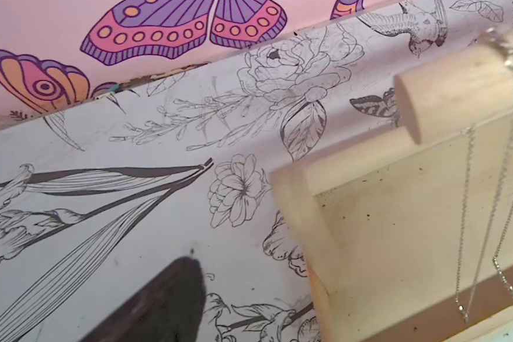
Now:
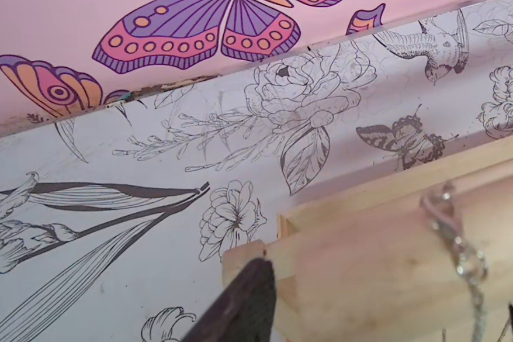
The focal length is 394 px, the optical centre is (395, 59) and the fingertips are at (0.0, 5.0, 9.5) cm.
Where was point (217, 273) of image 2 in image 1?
[230, 236]
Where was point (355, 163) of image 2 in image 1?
[352, 129]
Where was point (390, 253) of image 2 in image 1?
[463, 61]
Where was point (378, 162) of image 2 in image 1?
[373, 127]
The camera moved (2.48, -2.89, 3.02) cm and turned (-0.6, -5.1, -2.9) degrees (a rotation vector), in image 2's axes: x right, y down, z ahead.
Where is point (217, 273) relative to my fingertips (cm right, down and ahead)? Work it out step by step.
Match in image 1: (230, 236)
Lens distortion: small
With the camera's turn undone = (230, 236) rotated by (0.6, 5.1, 2.9) degrees = (262, 218)
Disparity in y = 218 - 273 = -55 px
Pixels from centre = 218 - 59 = 159 px
Depth = (focal length × move down - pixels from centre × move ahead) / disparity = (394 × (-2.89) - 159 × 3.02) / (-55) = (-1138.66 - 480.18) / (-55) = -1618.84 / (-55) = 29.4 cm
Right of the camera ≈ -13.3 cm
Down from the camera ≈ 14.9 cm
Offset = (right, down, depth) - fingertips = (-13.3, 14.9, 29.4) - (0.0, 5.0, 9.5) = (-13.3, 9.9, 19.9) cm
Would closing now pinch that exact spot? no
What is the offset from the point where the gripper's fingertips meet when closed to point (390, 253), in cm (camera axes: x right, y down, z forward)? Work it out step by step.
Match in image 1: (463, 61)
Lens distortion: small
With the camera's turn undone = (463, 61) rotated by (0.6, 5.1, 2.9) degrees = (500, 61)
Disparity in y = 61 - 253 = -192 px
Pixels from centre = 61 - 59 = 2 px
Depth = (focal length × move down - pixels from centre × move ahead) / disparity = (394 × (-2.89) - 2 × 3.02) / (-192) = (-1138.66 - 6.04) / (-192) = -1144.7 / (-192) = 6.0 cm
Right of the camera ≈ -0.1 cm
Down from the camera ≈ 2.8 cm
Offset = (right, down, depth) - fingertips = (-0.1, 2.8, 6.0) - (0.0, 5.0, 9.5) = (-0.1, -2.2, -3.5) cm
Would closing now pinch that exact spot? no
